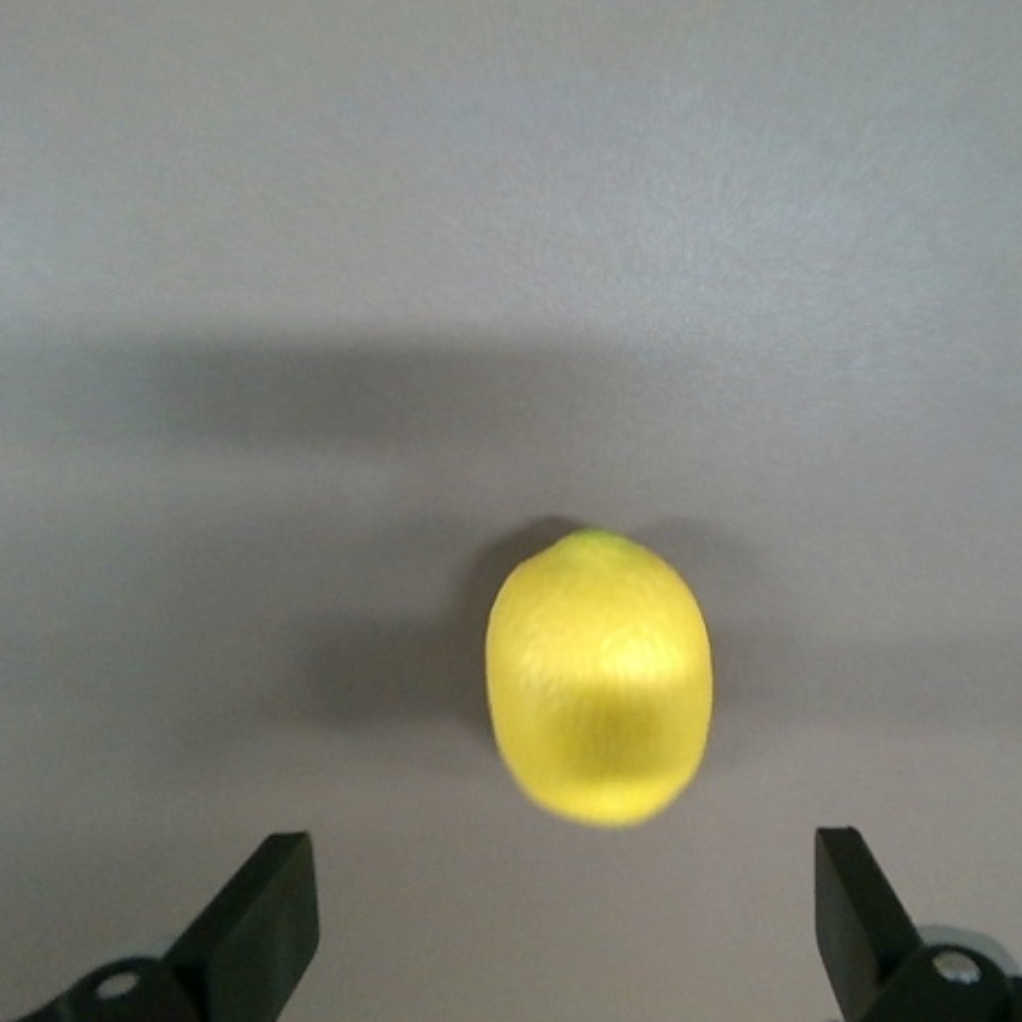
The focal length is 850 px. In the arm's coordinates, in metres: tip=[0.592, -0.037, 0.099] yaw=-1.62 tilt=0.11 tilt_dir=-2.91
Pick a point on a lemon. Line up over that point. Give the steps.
Lemon: at (598, 678)
Going straight down, the gripper lands at: (570, 750)
Offset right in the image ≈ 0.007 m
Offset up in the image ≈ 0.018 m
Image right, in the arm's axes = (cos(yaw), sin(yaw)) = (cos(-1.62), sin(-1.62)) = (-0.049, -0.999)
Image up, in the arm's axes = (-sin(yaw), cos(yaw)) = (0.999, -0.049)
Move = offset right × image right + offset up × image up = 0.007 × (-0.049, -0.999) + 0.018 × (0.999, -0.049) = (0.018, -0.008) m
New position = tip + move = (0.592, -0.037) + (0.018, -0.008) = (0.610, -0.045) m
Distance to move = √(0.018² + (-0.008)²) = 0.01970 m
Lined up to begin with (within 0.02 m)? 0.01970 < 0.02, so yes
